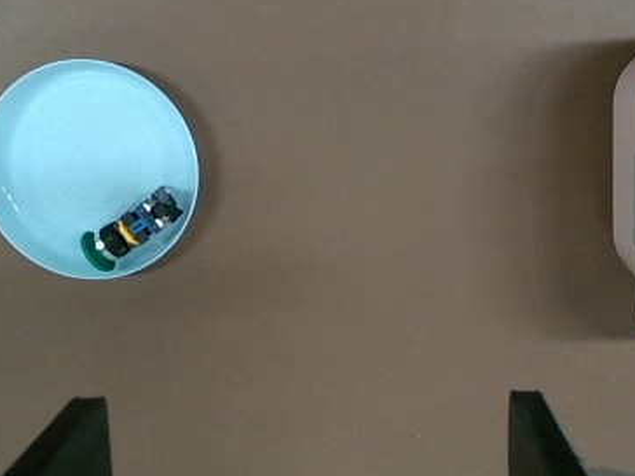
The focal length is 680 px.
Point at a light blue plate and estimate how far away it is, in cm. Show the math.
Pixel: (81, 136)
Opposite edges: (88, 60), (88, 278)
Span in the image = 278 − 60 = 218 px
True span ≈ 18.2 cm
Depth = focal length × true span / span in the image = 680 × 18.2 / 218 = 56.8 cm
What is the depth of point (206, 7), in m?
0.55
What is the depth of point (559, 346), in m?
0.59
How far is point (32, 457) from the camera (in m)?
0.12
